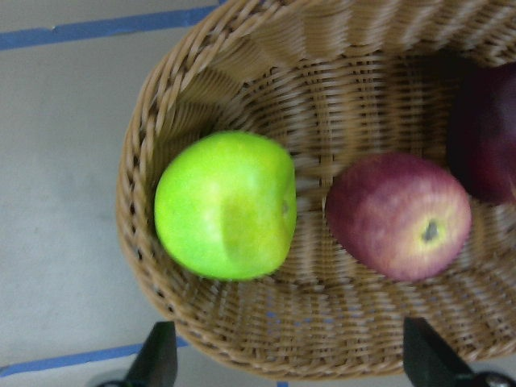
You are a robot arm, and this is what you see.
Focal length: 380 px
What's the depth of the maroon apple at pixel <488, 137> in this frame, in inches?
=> 8.2 in.
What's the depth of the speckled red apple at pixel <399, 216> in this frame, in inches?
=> 8.1 in.
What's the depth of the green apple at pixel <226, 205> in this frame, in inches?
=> 7.4 in.
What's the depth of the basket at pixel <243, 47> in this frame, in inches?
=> 7.6 in.
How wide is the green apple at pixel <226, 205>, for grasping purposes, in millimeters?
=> 79 mm.
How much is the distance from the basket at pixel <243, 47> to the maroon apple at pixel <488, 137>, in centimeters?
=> 14.3 cm.
